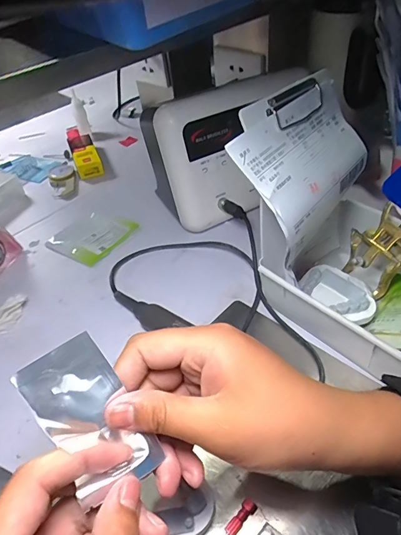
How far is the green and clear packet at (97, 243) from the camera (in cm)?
52.2
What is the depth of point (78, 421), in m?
0.21
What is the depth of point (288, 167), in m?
0.34
